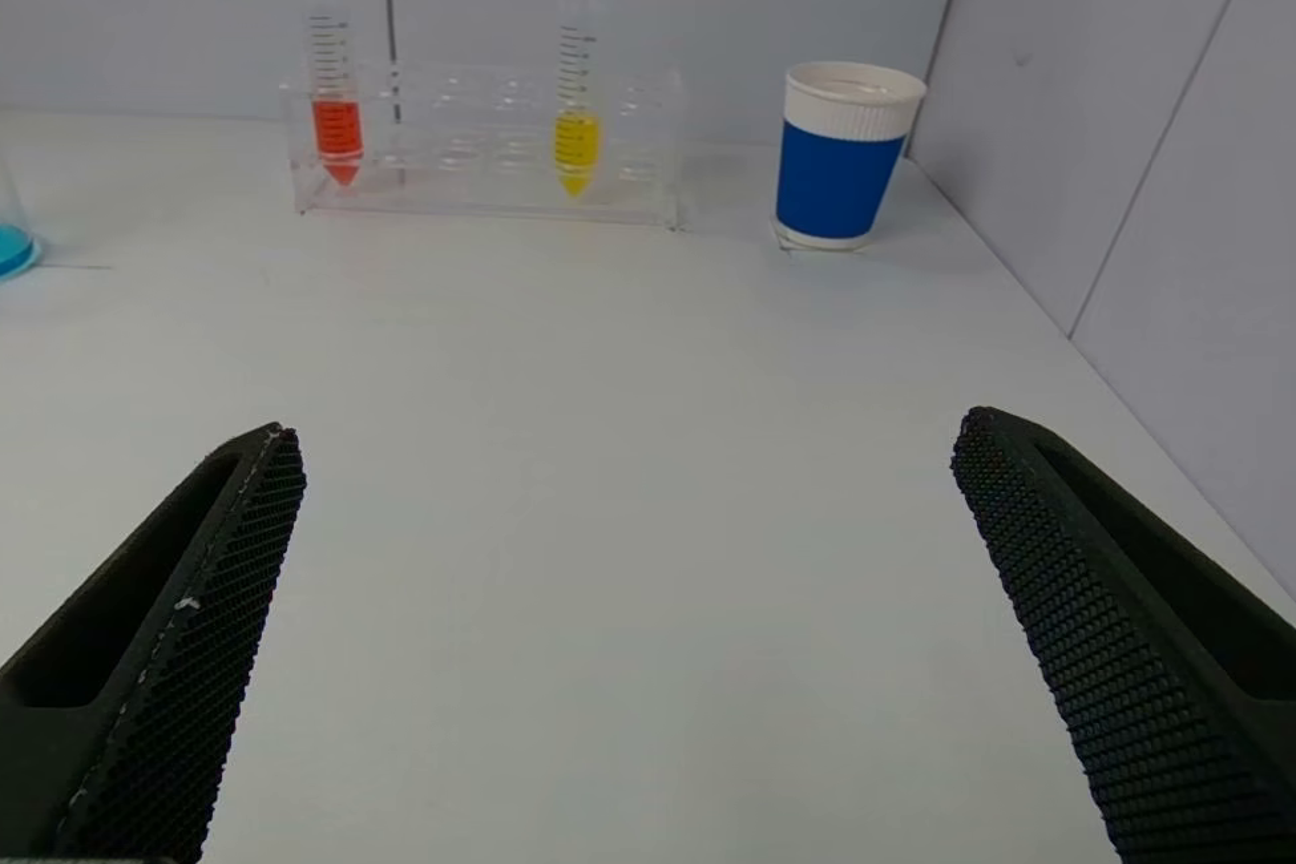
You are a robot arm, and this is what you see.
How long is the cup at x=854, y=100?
10.7 cm
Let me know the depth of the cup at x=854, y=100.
45.5 cm
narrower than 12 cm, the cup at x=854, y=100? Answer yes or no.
Yes
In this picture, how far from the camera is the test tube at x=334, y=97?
51.5 cm
